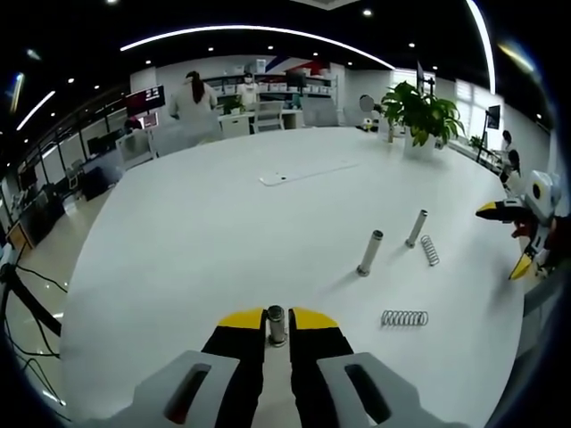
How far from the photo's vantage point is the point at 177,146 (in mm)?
890

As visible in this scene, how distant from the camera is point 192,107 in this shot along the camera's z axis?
1677mm

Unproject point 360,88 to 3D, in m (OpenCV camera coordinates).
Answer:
(2.701, -4.532, 4.808)

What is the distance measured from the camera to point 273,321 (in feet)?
0.357

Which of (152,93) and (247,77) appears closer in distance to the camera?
(152,93)

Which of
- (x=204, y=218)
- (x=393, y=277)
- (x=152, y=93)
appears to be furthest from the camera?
(x=152, y=93)

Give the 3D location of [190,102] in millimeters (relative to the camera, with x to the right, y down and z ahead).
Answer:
(-1030, -1349, 1644)

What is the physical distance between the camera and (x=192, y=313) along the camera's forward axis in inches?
6.46

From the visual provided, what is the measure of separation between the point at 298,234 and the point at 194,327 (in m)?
0.180

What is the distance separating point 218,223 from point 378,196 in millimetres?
311

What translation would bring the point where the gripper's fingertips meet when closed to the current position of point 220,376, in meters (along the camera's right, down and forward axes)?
(-0.024, -0.007, -0.071)

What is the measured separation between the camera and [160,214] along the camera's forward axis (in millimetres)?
319

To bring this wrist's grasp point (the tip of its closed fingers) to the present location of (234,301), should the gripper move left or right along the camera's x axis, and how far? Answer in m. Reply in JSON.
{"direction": "left", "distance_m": 0.053}

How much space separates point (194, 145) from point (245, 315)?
1126 millimetres

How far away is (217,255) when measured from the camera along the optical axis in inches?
9.21

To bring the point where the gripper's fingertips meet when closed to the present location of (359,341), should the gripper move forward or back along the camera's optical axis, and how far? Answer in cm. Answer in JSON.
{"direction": "forward", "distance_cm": 2.1}

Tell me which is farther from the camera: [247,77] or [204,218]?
[247,77]

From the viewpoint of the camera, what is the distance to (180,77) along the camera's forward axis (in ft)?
11.140

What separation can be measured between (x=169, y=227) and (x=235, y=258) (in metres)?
0.149

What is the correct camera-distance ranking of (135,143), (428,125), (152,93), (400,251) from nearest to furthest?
(400,251), (428,125), (135,143), (152,93)

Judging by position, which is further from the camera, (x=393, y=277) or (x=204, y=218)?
(x=204, y=218)

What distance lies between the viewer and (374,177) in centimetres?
42.6

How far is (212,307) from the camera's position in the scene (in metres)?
0.172

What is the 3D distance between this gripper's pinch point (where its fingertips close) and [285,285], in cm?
8.1

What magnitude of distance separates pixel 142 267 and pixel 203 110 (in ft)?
7.126

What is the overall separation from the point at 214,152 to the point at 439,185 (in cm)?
78.6

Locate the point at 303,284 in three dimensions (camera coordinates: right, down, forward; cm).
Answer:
(2.4, 6.8, 19.6)
